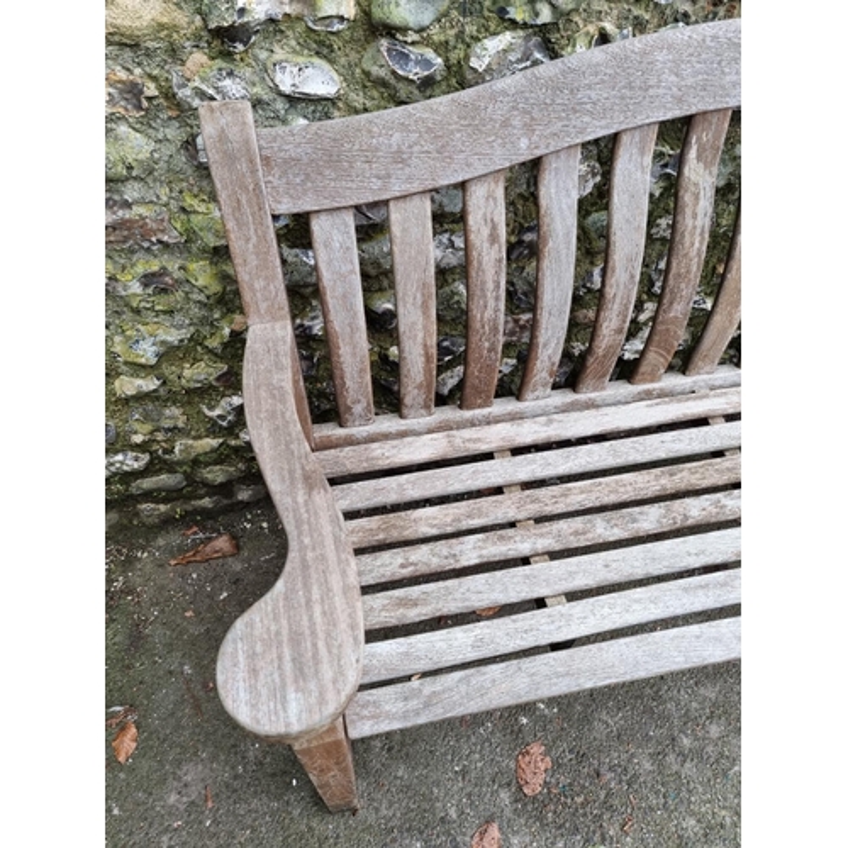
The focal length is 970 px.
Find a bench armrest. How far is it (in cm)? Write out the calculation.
Position in the image: (312, 584)
Opposite edges: (282, 323), (299, 736)
Size in the image = sqrt((299 - 282)^2 + (736 - 323)^2) = 413 px
Real size ≈ 40.7 cm
Distance from the camera = focal length * real size / size in the image = 970 * 40.7 / 413 = 95.6 cm
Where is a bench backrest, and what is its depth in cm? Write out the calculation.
Position in the image: (480, 168)
Opposite edges: (236, 260), (714, 173)
Size in the image = sqrt((714 - 236)^2 + (260 - 173)^2) = 486 px
Real size ≈ 59.9 cm
Distance from the camera = focal length * real size / size in the image = 970 * 59.9 / 486 = 119.6 cm
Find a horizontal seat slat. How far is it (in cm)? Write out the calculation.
Position in the image: (521, 409)
Opposite edges: (314, 440), (738, 375)
Size in the image = sqrt((738 - 314)^2 + (440 - 375)^2) = 429 px
Real size ≈ 63.9 cm
Distance from the camera = focal length * real size / size in the image = 970 * 63.9 / 429 = 144.5 cm
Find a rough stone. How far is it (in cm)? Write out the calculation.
Position in the image: (504, 56)
Opposite edges: (467, 70), (543, 43)
Size in the image = sqrt((543 - 467)^2 + (70 - 43)^2) = 81 px
Real size ≈ 10.6 cm
Distance from the camera = focal length * real size / size in the image = 970 * 10.6 / 81 = 126.9 cm
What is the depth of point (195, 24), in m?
1.20
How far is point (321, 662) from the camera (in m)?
0.92
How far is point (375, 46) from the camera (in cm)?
124.5
